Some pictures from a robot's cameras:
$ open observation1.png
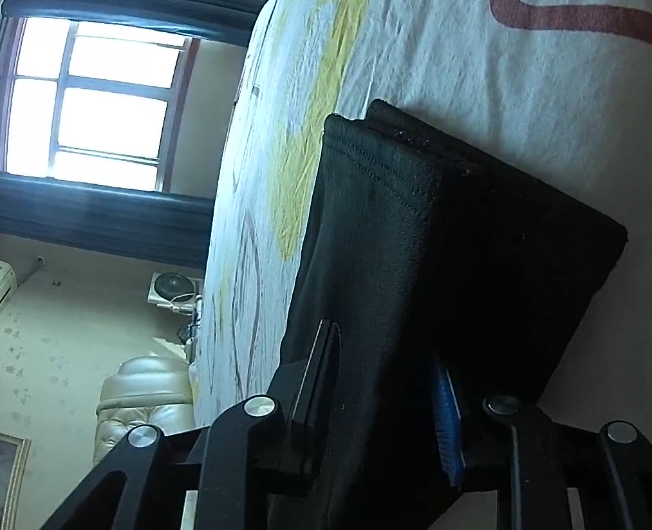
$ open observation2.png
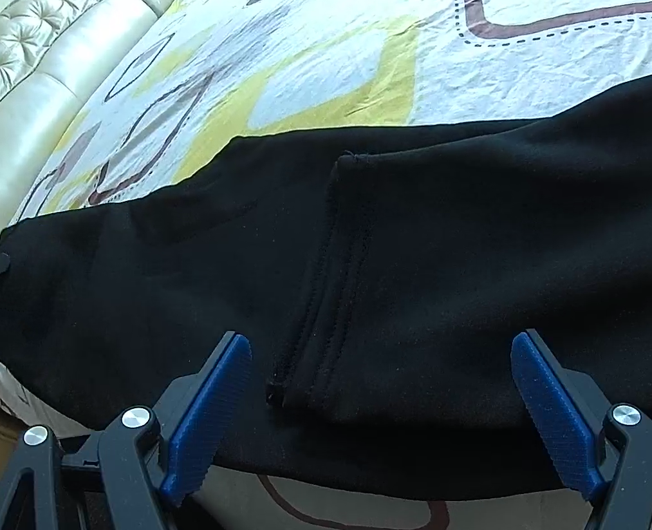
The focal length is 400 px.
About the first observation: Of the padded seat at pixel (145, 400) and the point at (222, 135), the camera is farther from the point at (222, 135).
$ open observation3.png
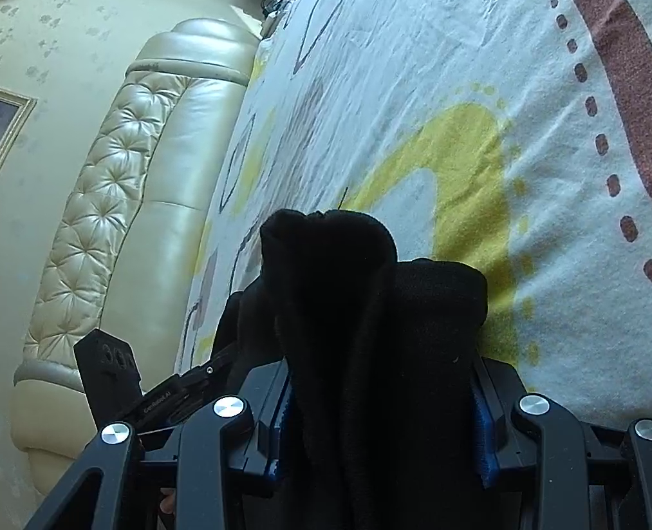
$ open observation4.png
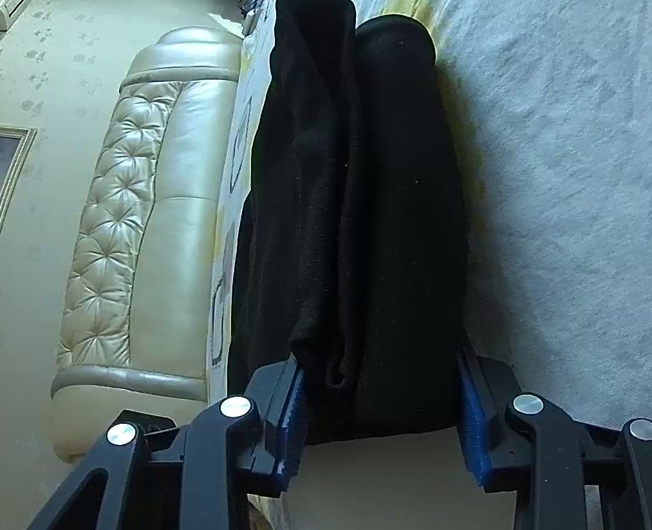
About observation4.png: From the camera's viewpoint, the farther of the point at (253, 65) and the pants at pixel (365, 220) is the point at (253, 65).
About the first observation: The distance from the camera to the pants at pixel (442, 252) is 0.1m.
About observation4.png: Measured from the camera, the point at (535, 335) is 0.1m away.
